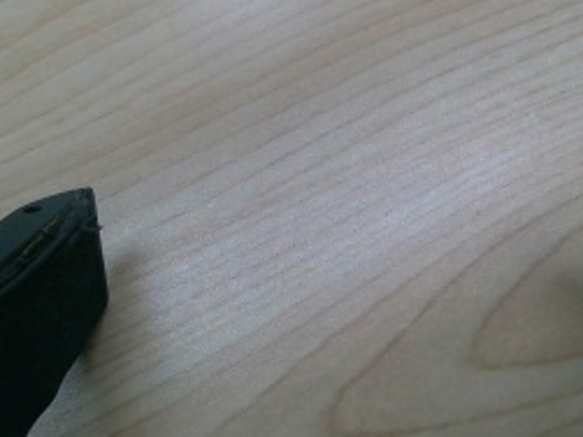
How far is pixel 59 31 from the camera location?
0.120 meters

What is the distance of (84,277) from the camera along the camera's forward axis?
7.9 centimetres

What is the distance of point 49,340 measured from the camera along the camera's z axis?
2.79 inches

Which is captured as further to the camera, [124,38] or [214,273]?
[124,38]

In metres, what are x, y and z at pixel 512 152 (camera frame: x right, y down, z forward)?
(0.047, -0.014, 0.105)

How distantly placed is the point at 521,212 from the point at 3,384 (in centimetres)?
9.2

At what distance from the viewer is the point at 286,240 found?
0.099m

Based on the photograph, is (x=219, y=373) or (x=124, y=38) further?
(x=124, y=38)

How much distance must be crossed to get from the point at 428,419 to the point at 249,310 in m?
0.036

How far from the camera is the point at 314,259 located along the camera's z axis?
9.7 cm

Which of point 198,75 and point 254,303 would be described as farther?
point 198,75

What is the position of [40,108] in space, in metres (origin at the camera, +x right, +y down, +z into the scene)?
(-0.056, -0.025, 0.112)

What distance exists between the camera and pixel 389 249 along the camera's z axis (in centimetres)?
9.8

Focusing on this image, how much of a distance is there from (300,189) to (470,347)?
0.044 meters

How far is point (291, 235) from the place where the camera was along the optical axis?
9.9 cm

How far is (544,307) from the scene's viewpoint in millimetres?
93

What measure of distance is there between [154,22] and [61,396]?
0.279 feet

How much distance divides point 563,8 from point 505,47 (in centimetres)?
2.1

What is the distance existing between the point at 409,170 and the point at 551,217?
29mm

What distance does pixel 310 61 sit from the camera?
0.115 m

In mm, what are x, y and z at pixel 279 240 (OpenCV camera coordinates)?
(-2, 4, 99)
